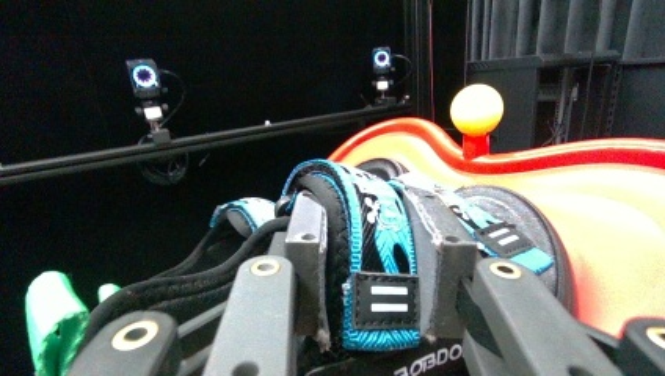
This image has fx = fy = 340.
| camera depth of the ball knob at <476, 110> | 21.9 centimetres |
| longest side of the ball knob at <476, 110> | 4.9 centimetres |
